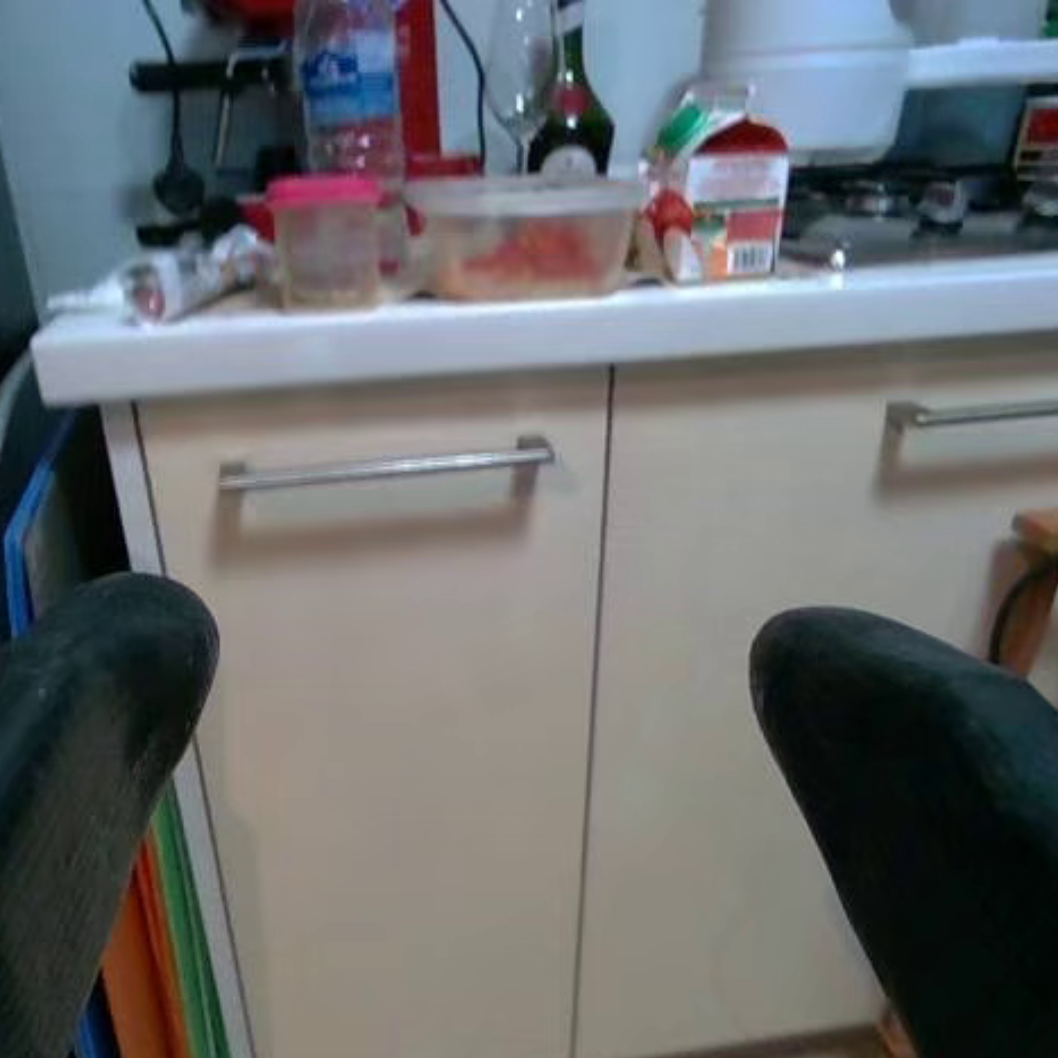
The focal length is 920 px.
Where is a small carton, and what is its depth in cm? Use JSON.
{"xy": [728, 198], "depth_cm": 54.2}
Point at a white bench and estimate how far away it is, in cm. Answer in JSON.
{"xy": [583, 325], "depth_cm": 53.0}
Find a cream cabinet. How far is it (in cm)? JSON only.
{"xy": [424, 748], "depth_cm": 66.4}
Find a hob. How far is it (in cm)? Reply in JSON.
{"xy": [945, 202], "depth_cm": 60.5}
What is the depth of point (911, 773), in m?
0.076
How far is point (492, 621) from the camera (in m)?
0.624
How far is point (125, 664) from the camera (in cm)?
8.3
